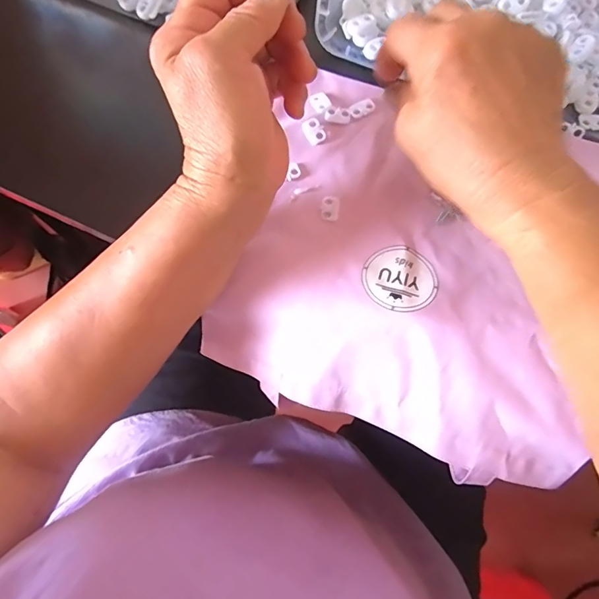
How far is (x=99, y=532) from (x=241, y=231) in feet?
0.552

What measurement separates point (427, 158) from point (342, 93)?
0.141 metres

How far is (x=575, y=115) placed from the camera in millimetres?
312

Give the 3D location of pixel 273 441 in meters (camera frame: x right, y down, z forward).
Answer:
(-0.026, 0.144, 0.446)

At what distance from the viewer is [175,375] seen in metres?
0.458

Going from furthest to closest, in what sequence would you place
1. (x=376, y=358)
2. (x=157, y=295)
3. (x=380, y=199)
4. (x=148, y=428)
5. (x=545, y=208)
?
(x=148, y=428) → (x=380, y=199) → (x=376, y=358) → (x=157, y=295) → (x=545, y=208)

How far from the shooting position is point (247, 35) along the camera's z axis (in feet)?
0.714

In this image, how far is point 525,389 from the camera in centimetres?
26.1

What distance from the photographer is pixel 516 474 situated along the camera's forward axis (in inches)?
10.65

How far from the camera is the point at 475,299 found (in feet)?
0.898

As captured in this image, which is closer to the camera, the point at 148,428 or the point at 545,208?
the point at 545,208

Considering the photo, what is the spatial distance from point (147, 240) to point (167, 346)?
0.241ft

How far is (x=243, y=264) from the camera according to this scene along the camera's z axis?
0.292m

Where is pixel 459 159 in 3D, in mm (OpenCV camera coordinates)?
(77, -67, 210)

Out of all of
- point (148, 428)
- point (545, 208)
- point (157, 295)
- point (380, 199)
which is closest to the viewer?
point (545, 208)

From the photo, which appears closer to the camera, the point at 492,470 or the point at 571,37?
the point at 492,470

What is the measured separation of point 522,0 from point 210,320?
1.076 ft

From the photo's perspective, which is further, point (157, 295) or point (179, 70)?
point (157, 295)

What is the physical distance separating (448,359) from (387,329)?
0.131ft

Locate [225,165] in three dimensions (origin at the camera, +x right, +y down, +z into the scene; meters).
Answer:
(-0.038, -0.068, 0.223)

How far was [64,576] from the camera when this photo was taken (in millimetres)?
186

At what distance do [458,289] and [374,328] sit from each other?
59 millimetres

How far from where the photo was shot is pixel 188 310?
267mm
